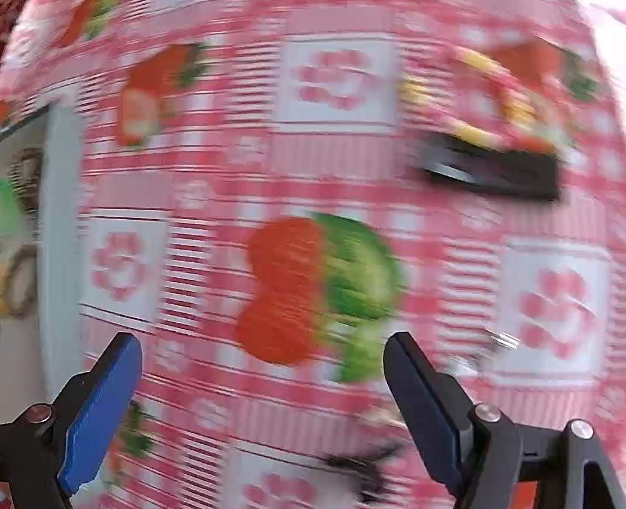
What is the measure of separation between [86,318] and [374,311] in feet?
0.606

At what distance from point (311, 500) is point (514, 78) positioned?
0.262 metres

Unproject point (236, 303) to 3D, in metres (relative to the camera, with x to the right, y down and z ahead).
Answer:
(-0.040, 0.026, 0.191)

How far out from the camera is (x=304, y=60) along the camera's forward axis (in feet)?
0.670

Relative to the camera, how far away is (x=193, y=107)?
214mm

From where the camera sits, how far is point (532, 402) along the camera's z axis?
153 millimetres

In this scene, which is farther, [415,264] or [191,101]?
[191,101]

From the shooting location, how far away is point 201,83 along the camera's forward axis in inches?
8.51

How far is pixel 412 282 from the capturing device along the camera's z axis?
0.175 meters

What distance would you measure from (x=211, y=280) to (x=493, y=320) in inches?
5.88

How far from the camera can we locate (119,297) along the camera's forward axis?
0.207 metres

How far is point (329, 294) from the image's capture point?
183mm

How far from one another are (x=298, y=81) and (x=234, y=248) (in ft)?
0.349

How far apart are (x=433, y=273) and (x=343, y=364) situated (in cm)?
6.2

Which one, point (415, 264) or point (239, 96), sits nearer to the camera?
point (415, 264)

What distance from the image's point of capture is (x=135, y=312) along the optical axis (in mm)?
203

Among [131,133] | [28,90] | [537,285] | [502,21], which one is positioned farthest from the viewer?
[28,90]

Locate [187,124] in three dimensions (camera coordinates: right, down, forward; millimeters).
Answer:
(-78, -82, 213)

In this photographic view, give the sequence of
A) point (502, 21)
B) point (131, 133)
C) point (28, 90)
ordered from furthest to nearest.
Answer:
point (28, 90) → point (131, 133) → point (502, 21)

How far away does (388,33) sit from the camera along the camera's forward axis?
0.642 ft

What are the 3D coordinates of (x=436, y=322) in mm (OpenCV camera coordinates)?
(61, 33, 170)

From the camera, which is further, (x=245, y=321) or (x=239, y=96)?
(x=239, y=96)

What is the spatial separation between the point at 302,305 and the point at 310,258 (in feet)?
0.077
